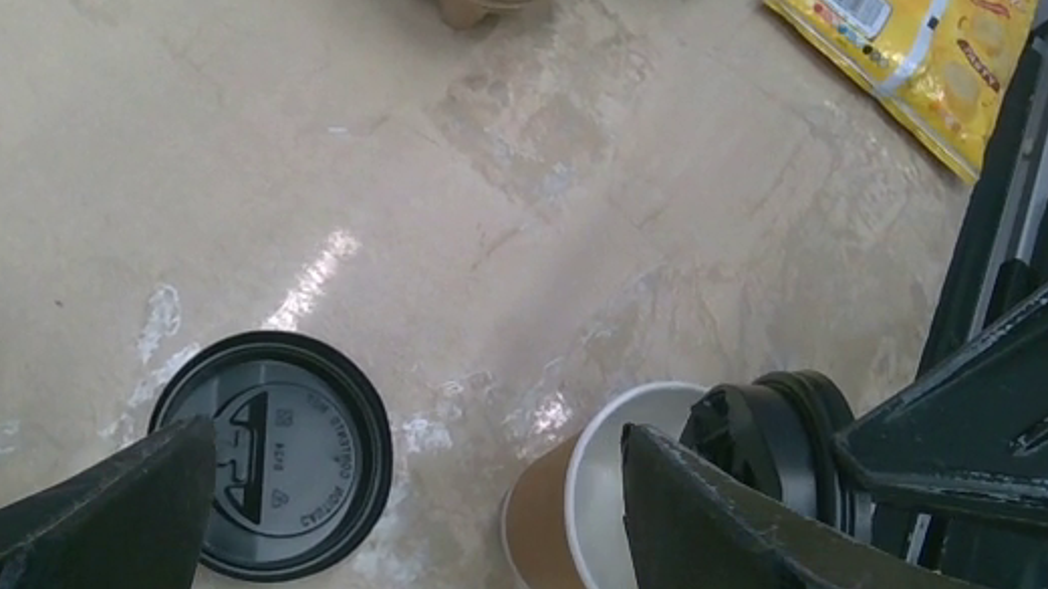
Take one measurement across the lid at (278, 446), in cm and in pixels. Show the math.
True size ≈ 9.1 cm
Edges: (235, 338), (326, 566)
Apparent size = sqrt((326 - 235)^2 + (566 - 338)^2) = 245 px
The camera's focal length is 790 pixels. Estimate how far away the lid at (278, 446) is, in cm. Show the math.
Depth = focal length * true size / apparent size = 790 * 9.1 / 245 = 29.3 cm
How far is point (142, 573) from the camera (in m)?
0.113
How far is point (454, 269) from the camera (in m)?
0.358
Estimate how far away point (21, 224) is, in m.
0.302
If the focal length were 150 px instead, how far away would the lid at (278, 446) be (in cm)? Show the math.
Depth = focal length * true size / apparent size = 150 * 9.1 / 245 = 5.6 cm
